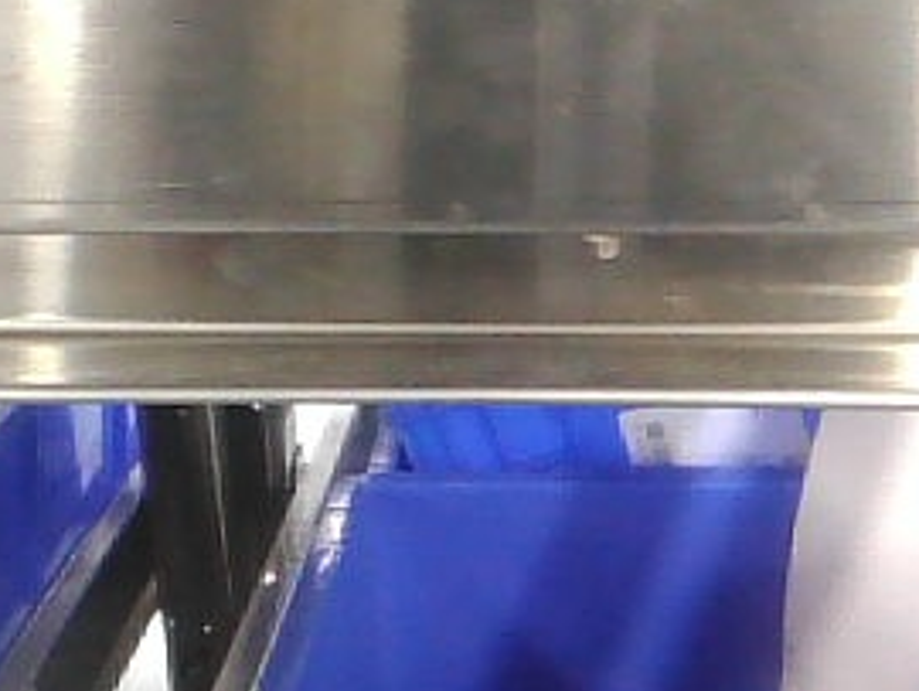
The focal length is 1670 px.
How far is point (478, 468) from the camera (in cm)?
93.2
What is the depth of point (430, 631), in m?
0.907
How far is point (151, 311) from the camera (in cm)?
31.3
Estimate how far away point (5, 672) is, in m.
0.990
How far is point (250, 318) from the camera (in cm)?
31.4
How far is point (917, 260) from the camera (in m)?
0.304
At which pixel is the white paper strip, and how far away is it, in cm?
(903, 515), 84.1 cm
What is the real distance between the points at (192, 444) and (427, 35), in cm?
103.2
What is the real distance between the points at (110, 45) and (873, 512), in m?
0.654
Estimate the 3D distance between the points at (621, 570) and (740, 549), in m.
0.064
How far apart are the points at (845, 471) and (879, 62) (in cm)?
63.0
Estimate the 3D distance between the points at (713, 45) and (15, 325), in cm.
14.4
